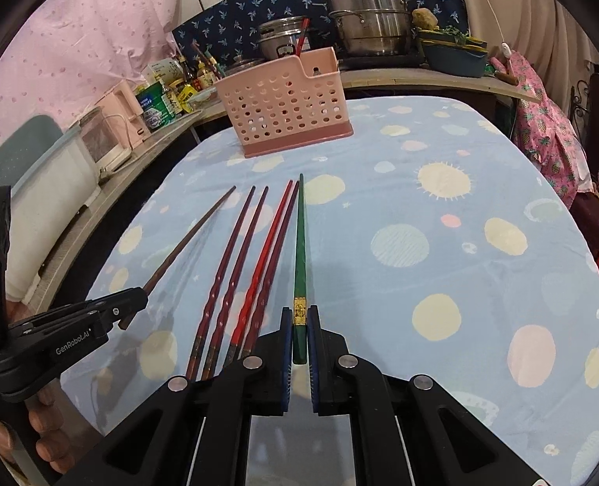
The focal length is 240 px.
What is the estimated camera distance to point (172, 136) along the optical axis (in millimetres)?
524

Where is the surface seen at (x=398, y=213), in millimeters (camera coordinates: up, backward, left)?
(29, -212, -92)

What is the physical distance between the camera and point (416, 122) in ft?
1.097

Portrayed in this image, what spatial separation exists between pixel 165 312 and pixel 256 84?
1.043 ft

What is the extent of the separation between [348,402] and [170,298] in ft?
0.719

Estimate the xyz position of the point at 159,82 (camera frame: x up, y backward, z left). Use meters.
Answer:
(0.631, -0.667, 0.540)

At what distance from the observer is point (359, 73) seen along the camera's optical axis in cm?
58.9

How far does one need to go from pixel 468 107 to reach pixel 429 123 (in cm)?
17.5

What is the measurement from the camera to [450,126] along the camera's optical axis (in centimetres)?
30.5

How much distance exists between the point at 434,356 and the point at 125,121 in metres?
0.918

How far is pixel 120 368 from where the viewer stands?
174mm

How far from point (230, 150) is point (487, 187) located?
0.434 metres

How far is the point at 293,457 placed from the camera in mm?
103

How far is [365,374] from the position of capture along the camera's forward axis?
0.206 ft

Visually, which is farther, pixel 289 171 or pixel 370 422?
pixel 289 171

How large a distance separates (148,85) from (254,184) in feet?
3.601

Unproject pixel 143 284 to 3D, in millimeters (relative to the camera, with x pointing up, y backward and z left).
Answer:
(-48, -248, 189)

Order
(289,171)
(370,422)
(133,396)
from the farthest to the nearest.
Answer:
(289,171) → (133,396) → (370,422)

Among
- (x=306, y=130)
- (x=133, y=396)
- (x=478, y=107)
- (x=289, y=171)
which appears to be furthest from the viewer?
(x=478, y=107)

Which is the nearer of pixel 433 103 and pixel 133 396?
pixel 133 396

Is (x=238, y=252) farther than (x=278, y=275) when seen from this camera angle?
Yes

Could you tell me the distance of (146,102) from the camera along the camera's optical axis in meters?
0.660

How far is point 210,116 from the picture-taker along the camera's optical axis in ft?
2.098
